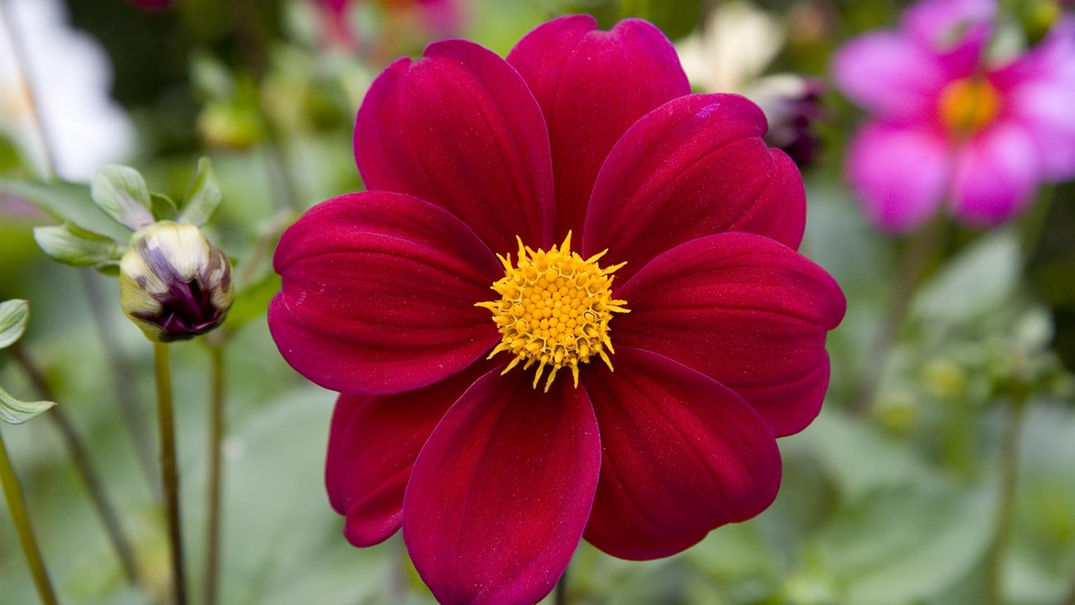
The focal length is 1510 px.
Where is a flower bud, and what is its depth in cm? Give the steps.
Position in the image: (174, 282)
Opposite edges: (147, 226), (199, 334)
Span in the image = √((199 - 147)² + (334 - 226)²) = 120 px
Real span ≈ 1.5 cm
Depth = focal length × real span / span in the image = 1510 × 1.5 / 120 = 18.9 cm
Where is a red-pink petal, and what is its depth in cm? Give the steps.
Position in the image: (381, 295)
Opposite edges: (273, 299), (493, 293)
Span in the image = √((493 - 273)² + (299 - 293)²) = 220 px
Real span ≈ 2.8 cm
Depth = focal length × real span / span in the image = 1510 × 2.8 / 220 = 19.2 cm
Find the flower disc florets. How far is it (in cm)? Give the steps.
Position in the image: (554, 309)
Opposite edges: (547, 390), (569, 232)
Span in the image = √((569 - 547)² + (390 - 232)²) = 160 px
Real span ≈ 2.1 cm
Depth = focal length × real span / span in the image = 1510 × 2.1 / 160 = 19.8 cm
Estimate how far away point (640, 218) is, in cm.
19.8
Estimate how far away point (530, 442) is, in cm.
20.0
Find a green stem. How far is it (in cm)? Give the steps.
Position in the image: (170, 467)
Opposite edges: (159, 343), (181, 603)
Span in the image = √((181 - 159)² + (603 - 343)²) = 261 px
Real span ≈ 3.6 cm
Depth = focal length × real span / span in the image = 1510 × 3.6 / 261 = 20.8 cm
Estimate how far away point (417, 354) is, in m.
0.198
